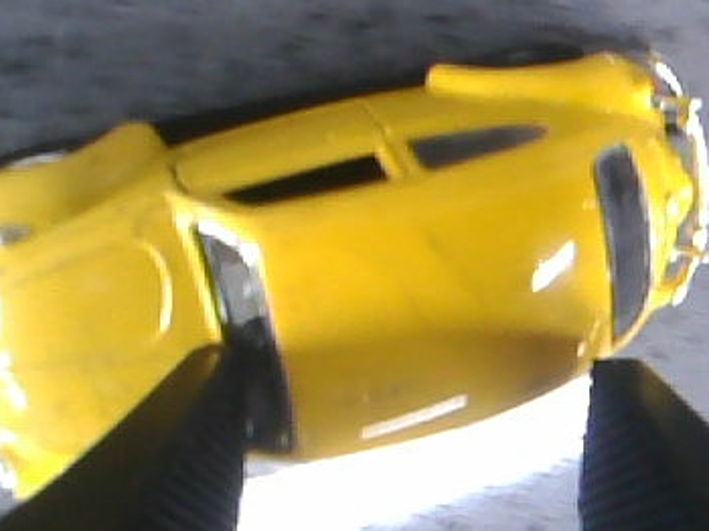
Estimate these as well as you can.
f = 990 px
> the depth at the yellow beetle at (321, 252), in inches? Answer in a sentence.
Its depth is about 4.4 inches.
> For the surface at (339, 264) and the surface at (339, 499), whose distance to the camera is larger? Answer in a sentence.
That's the surface at (339, 499).
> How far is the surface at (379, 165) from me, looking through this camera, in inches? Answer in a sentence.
It's about 4.6 inches away.
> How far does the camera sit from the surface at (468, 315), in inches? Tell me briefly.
Roughly 4.6 inches from the viewpoint.
